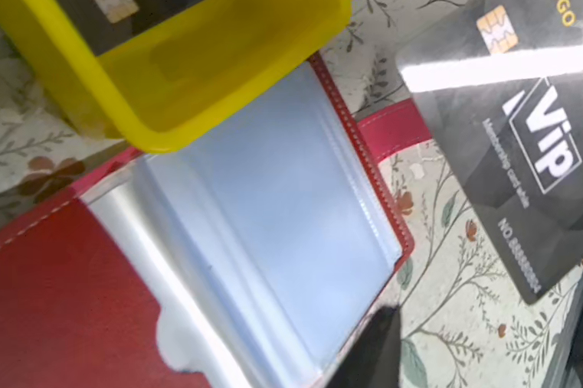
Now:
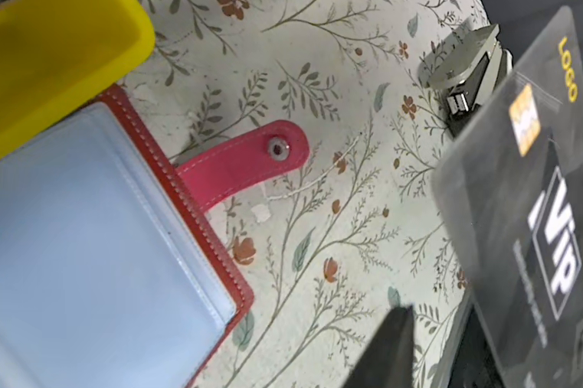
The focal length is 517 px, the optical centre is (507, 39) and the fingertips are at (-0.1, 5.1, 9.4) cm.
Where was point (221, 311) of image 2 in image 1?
[390, 252]
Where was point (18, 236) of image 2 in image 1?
[254, 166]
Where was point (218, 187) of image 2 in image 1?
[387, 144]
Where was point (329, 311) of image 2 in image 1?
[470, 267]
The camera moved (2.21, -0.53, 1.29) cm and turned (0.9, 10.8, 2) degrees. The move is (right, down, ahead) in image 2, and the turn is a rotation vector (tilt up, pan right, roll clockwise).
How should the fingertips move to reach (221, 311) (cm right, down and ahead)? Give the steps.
Same point in image 1: (390, 252)
Lens distortion: small
With the camera's turn undone = (390, 252) rotated by (-0.9, -10.8, -2) degrees = (289, 281)
Shift in x = 289 - 221 = 68 px
Pixels from centre = 289 - 507 = -218 px
Depth = (focal length * move right - pixels from centre * move ahead) / shift = (517 * 2.21 - (-218) * 1.29) / 68 = (1142.57 - (-281.22)) / 68 = 1423.79 / 68 = 20.9 cm
Right of the camera: about -11.6 cm
Down from the camera: about 10.3 cm
From the fingertips = (right, down, depth) - fingertips = (-11.6, 10.3, 20.9) - (-0.1, 5.1, 9.4) = (-11.5, 5.2, 11.5) cm
Between the fingers? no
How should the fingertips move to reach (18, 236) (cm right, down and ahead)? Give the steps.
Same point in image 1: (254, 166)
Lens distortion: small
With the camera's turn undone = (254, 166) rotated by (-0.9, -10.8, -2) degrees = (123, 202)
Shift in x = 123 - 18 = 105 px
Pixels from centre = 123 - 507 = -384 px
Depth = (focal length * move right - pixels from centre * move ahead) / shift = (517 * 2.21 - (-384) * 1.29) / 105 = (1142.57 - (-495.36)) / 105 = 1637.93 / 105 = 15.6 cm
Right of the camera: about -14.8 cm
Down from the camera: about 5.6 cm
From the fingertips = (right, down, depth) - fingertips = (-14.8, 5.6, 15.6) - (-0.1, 5.1, 9.4) = (-14.7, 0.5, 6.2) cm
Between the fingers? no
